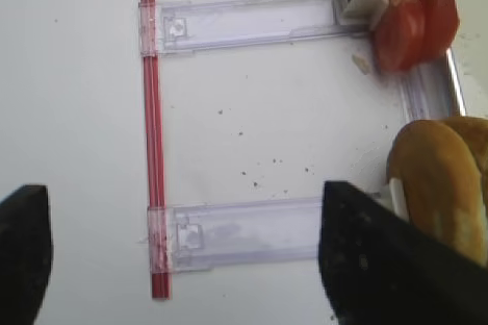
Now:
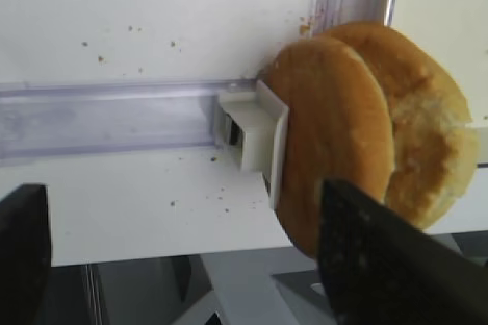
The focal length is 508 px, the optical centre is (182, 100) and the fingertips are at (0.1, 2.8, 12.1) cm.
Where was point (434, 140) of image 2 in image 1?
out of view
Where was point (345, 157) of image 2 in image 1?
[440, 176]
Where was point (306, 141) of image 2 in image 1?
[418, 192]
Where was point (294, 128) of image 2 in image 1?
[409, 192]
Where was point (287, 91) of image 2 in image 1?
[398, 172]
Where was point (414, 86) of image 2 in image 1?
[487, 137]
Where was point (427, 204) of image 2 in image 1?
out of view
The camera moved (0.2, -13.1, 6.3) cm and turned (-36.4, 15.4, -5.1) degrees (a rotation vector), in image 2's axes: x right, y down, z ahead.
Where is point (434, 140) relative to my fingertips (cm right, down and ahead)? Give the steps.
Same point in image 1: out of view, so can't triangulate
Depth by eye ≈ 18.1 cm
Right of the camera = (x - centre x) · depth / focal length = (434 - 182) · 18.1 / 508 = 9.0 cm
Down from the camera = (y - centre y) · depth / focal length = (140 - 100) · 18.1 / 508 = 1.4 cm
Offset = (right, down, depth) - fingertips = (9.0, 1.4, 18.1) - (0.1, 2.8, 12.1) = (8.9, -1.4, 6.0) cm
Between the fingers? no
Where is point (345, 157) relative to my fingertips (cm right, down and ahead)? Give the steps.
Same point in image 1: (440, 176)
Lens distortion: small
Without the rotation = (440, 176) rotated by (36.4, -15.4, 5.1) degrees = (306, -143)
Shift in y = -143 - 157 = -300 px
Pixels from centre = -143 - 100 = -243 px
Depth = (focal length · move down - pixels from centre · move ahead) / shift = (508 · (-13.1) - (-243) · 6.3) / (-300) = (-6654.8 - (-1530.9)) / (-300) = -5123.9 / (-300) = 17.1 cm
Right of the camera = (x - centre x) · depth / focal length = (345 - 182) · 17.1 / 508 = 5.5 cm
Down from the camera = (y - centre y) · depth / focal length = (157 - 100) · 17.1 / 508 = 1.9 cm
Offset = (right, down, depth) - fingertips = (5.5, 1.9, 17.1) - (0.1, 2.8, 12.1) = (5.4, -0.9, 5.0) cm
Between the fingers? no
